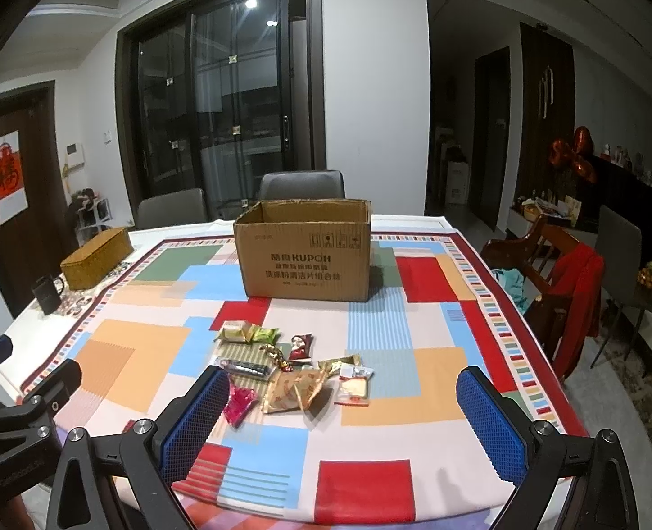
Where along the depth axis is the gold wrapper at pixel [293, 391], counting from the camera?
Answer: 29.5 cm
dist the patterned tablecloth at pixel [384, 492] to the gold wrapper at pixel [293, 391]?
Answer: 15.4 cm
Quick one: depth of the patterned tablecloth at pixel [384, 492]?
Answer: 20.0 cm
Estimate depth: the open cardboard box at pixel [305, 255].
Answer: 45.8 cm
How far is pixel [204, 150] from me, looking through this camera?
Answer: 167.3 cm
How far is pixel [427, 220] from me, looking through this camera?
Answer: 86.7 cm
